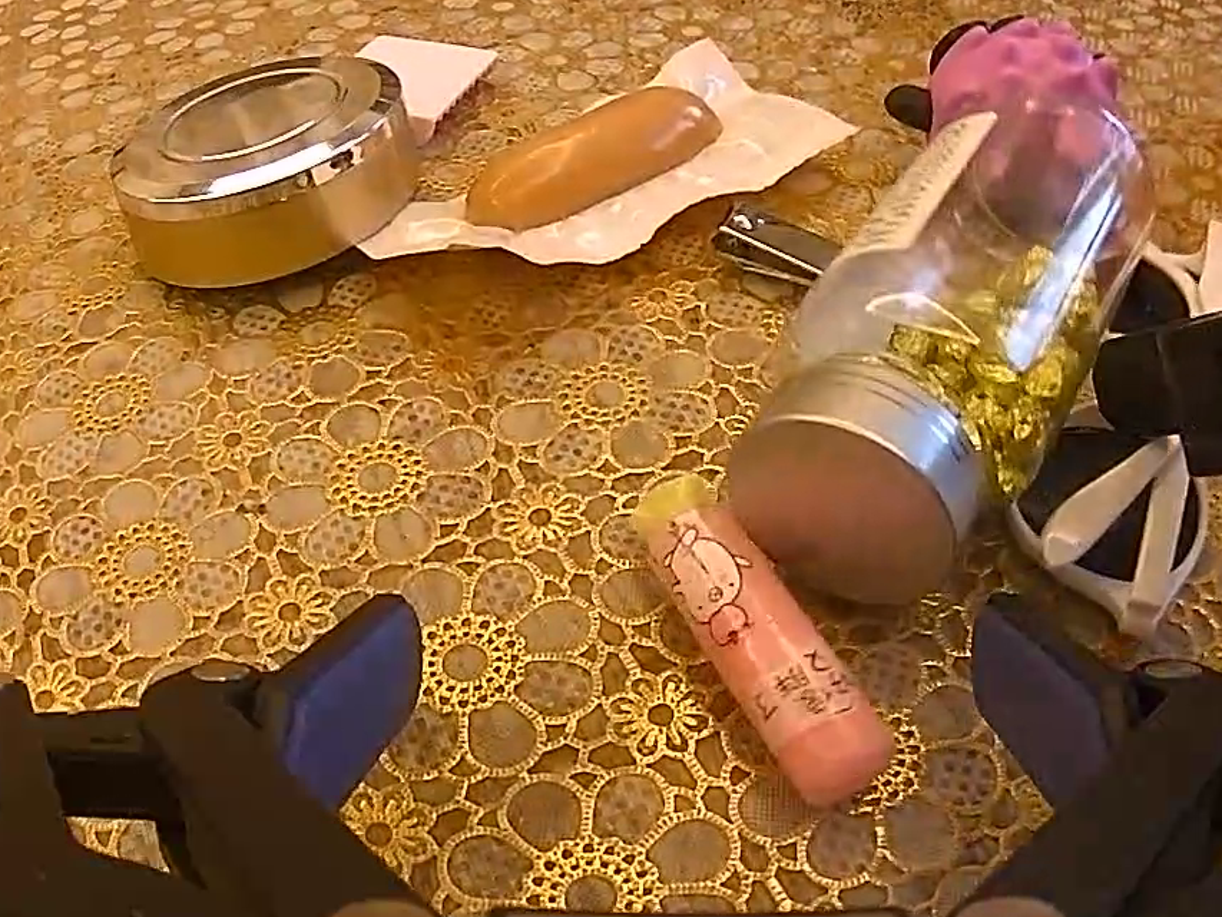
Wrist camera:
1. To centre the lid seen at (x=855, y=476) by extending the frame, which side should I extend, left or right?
right
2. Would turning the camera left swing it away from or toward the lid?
away from
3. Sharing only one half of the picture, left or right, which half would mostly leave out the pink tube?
left
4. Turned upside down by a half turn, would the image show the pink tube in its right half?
no
